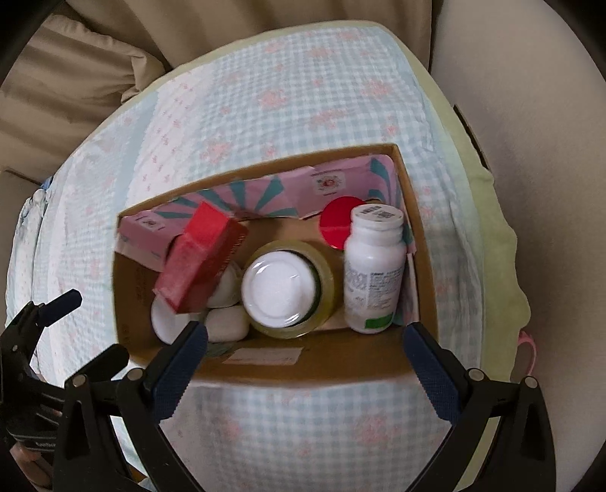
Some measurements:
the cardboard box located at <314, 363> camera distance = 160 millimetres
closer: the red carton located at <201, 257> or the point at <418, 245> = the point at <418, 245>
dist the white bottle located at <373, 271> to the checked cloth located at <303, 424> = 192 millimetres
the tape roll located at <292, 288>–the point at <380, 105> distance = 264 millimetres
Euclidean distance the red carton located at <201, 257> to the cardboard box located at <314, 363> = 125 millimetres
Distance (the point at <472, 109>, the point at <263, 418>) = 694 millimetres
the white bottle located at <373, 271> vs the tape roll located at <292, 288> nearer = the white bottle
